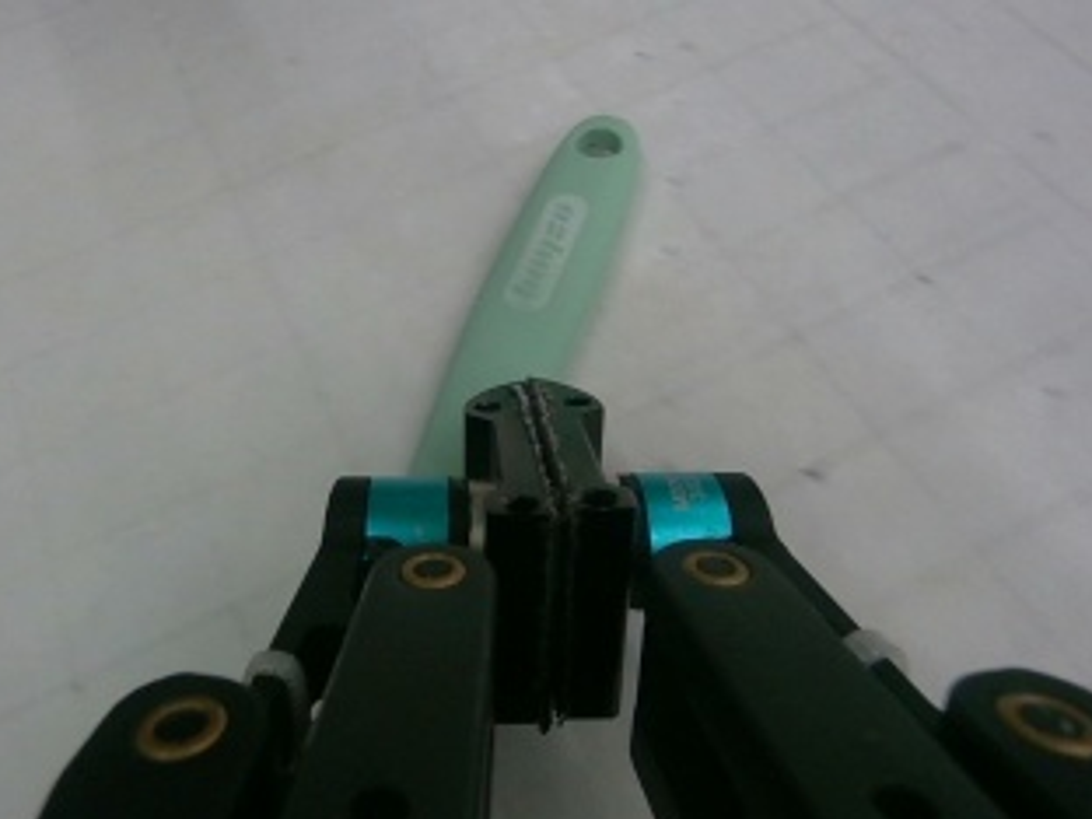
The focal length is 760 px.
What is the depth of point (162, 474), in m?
0.121
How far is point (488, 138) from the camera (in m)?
0.147
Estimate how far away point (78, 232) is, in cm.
14.9
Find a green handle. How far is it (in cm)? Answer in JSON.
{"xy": [547, 274], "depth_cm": 12.4}
